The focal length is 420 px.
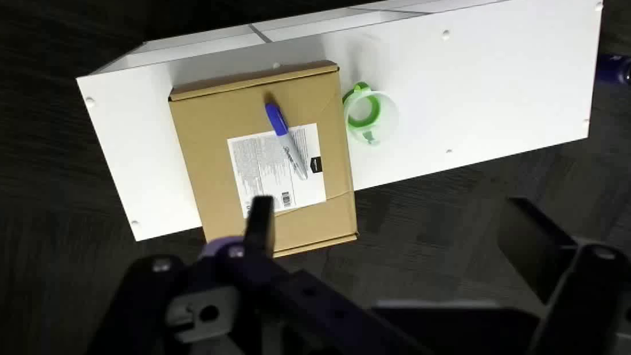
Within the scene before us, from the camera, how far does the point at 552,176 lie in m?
1.639

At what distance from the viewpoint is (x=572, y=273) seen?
0.102m

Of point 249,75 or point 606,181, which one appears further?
point 606,181

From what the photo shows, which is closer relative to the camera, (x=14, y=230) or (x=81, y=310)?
(x=14, y=230)

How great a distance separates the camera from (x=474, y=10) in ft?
2.350

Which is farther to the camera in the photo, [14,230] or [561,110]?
[14,230]

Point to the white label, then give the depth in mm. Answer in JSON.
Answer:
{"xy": [261, 175], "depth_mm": 664}

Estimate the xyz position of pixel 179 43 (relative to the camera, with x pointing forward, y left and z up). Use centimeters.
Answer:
(104.0, 34.1, 33.4)

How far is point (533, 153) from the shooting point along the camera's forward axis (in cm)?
158.2

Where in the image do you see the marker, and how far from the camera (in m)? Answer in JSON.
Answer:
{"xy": [286, 141], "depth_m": 0.646}

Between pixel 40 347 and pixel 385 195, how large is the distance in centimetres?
136.3

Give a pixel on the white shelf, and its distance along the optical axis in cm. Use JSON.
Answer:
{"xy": [508, 75], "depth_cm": 77.6}

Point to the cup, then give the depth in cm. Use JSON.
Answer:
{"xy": [371, 116], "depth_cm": 75.4}

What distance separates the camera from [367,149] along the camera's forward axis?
77.5cm

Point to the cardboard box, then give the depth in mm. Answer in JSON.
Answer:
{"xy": [206, 150], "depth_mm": 629}

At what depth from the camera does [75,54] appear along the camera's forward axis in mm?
1167

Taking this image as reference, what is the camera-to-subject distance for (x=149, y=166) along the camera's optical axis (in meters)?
0.707

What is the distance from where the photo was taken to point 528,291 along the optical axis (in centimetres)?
186.0

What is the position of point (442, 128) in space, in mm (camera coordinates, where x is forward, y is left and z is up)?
(790, -237, 92)

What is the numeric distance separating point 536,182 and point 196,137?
1.451 meters

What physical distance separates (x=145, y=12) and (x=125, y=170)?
661 millimetres

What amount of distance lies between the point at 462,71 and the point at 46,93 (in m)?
1.128
